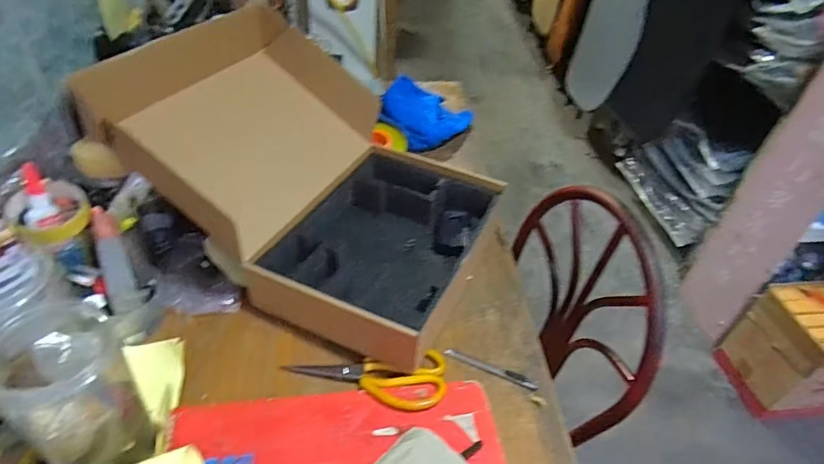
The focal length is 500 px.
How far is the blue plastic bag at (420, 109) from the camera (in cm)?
111.1
